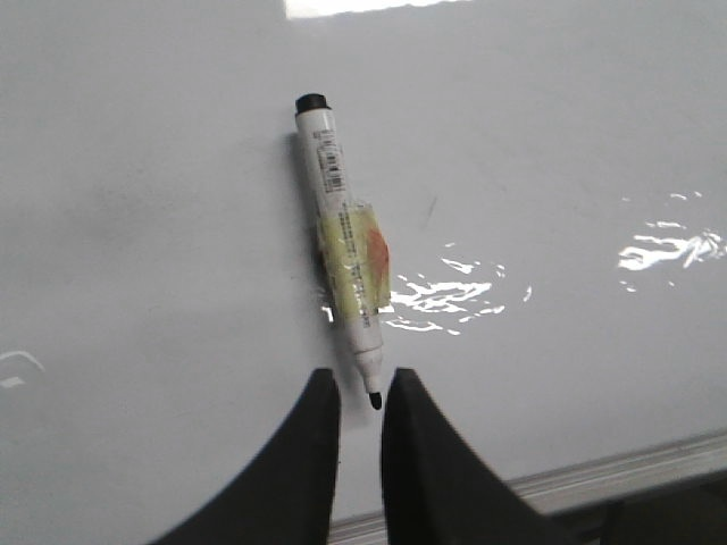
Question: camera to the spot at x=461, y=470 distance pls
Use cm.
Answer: 7.8 cm

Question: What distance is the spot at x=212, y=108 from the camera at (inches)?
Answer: 9.5 in

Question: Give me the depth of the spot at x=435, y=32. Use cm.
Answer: 25.7 cm

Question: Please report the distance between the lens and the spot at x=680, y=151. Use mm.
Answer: 277 mm

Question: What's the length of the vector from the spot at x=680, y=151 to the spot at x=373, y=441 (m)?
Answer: 0.203 m

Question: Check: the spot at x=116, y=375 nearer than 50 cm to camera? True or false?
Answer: True

